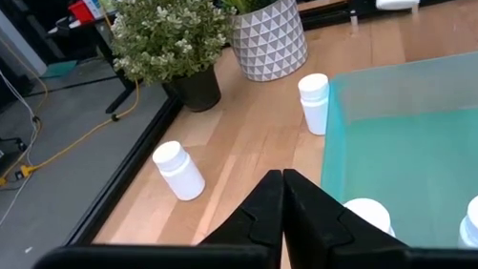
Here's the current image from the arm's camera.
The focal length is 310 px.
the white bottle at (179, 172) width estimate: 4.0 cm
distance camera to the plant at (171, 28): 42.3 cm
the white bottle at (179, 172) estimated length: 7.8 cm
